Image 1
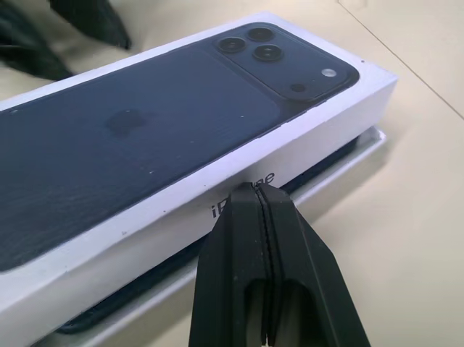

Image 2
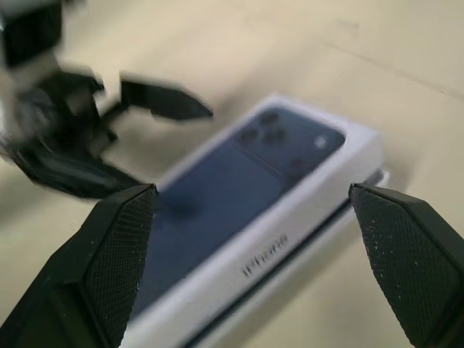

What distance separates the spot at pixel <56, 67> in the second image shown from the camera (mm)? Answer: About 190 mm.
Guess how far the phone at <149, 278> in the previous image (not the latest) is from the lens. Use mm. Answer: About 98 mm.
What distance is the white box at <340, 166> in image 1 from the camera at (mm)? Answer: About 135 mm.
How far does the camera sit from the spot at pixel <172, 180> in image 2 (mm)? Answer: About 186 mm.
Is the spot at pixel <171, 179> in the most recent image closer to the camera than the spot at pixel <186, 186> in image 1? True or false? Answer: False.
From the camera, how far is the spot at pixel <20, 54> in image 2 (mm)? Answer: About 165 mm.
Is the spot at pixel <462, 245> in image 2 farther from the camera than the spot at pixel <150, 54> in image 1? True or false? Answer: False.
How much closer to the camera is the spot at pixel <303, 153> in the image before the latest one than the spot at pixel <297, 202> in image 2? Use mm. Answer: 35 mm.
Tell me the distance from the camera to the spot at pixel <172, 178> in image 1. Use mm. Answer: About 90 mm.
